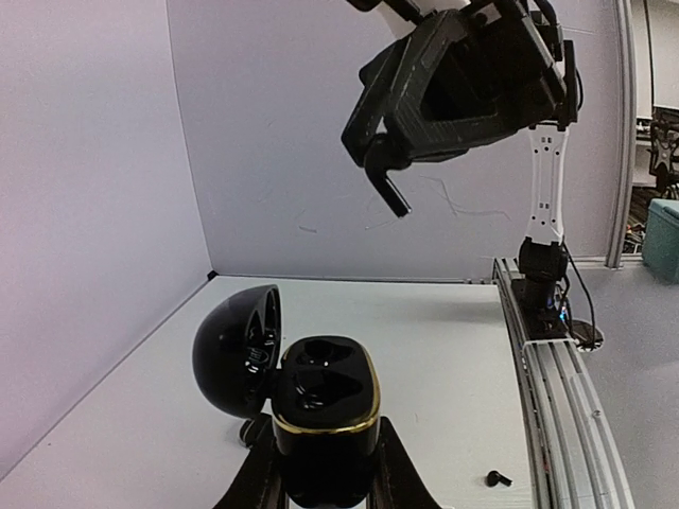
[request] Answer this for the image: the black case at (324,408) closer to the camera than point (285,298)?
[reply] Yes
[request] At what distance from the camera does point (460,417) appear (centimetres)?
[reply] 42.6
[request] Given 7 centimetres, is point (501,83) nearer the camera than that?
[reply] No
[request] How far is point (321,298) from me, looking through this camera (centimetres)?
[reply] 77.9
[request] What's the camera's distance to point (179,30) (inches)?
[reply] 28.4
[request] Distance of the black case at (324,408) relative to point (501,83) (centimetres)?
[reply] 15.0
